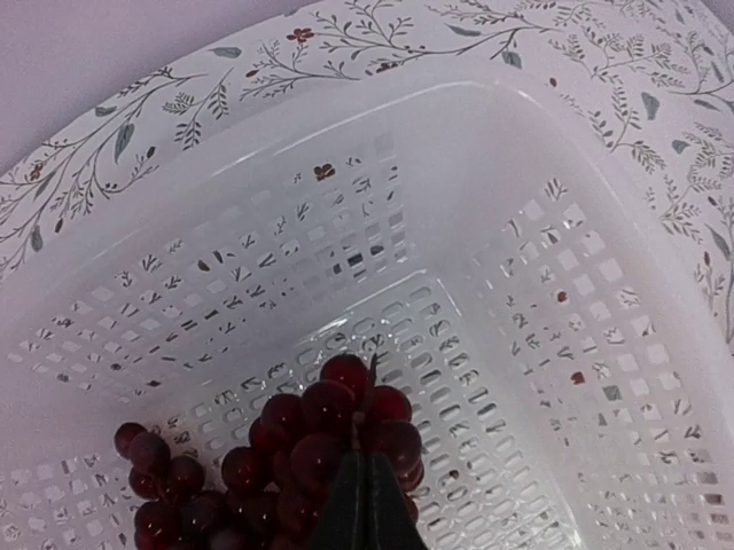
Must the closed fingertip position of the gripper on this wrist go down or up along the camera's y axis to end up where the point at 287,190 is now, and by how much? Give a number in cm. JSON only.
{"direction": "up", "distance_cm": 7.6}

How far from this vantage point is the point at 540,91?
10.6 centimetres

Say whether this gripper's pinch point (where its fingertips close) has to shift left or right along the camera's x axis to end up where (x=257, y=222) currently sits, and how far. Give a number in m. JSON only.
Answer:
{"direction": "left", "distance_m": 0.034}

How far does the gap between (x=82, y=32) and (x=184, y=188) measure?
231mm

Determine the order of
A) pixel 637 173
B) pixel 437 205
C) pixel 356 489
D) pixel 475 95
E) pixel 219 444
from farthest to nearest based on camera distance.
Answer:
pixel 637 173 → pixel 219 444 → pixel 437 205 → pixel 475 95 → pixel 356 489

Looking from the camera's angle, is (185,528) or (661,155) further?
(661,155)

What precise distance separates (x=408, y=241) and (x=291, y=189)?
7.1cm

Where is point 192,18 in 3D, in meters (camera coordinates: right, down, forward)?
(-0.132, -0.193, 0.238)

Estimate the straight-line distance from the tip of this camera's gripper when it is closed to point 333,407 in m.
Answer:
0.032

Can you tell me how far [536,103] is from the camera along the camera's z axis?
104 mm

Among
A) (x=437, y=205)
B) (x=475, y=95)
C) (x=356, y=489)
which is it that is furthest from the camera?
(x=437, y=205)

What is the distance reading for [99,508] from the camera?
13.3cm

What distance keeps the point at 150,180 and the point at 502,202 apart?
0.116 meters

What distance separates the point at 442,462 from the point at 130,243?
16.3 cm

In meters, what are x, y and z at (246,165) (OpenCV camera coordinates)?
(-0.033, -0.029, 0.103)

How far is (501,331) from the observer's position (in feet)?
0.549

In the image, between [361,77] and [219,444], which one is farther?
[361,77]

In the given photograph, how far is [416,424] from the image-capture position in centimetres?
17.6

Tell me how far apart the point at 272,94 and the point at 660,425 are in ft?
0.885

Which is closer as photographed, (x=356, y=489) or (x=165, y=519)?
(x=356, y=489)

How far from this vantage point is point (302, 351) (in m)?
0.189

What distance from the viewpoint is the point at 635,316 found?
0.323 feet

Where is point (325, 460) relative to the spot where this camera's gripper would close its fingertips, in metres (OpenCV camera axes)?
(-0.012, 0.007, 0.018)

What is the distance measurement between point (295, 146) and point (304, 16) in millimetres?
225

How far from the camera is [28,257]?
0.700 feet

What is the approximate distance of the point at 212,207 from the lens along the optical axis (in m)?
0.106

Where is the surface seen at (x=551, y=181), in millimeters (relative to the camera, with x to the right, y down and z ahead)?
(58, -27, 109)
